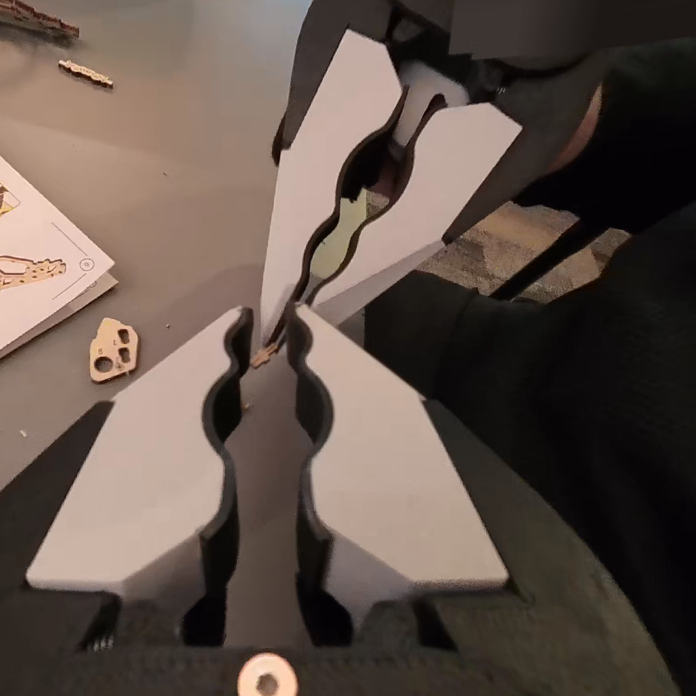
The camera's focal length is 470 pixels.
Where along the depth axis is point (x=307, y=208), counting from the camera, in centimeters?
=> about 15.3cm
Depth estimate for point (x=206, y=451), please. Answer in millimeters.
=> about 79mm
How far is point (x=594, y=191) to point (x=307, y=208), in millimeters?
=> about 211mm
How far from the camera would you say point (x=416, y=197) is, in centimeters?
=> about 15.5cm
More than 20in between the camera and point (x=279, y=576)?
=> no
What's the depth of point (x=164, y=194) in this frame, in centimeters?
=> about 25.8cm
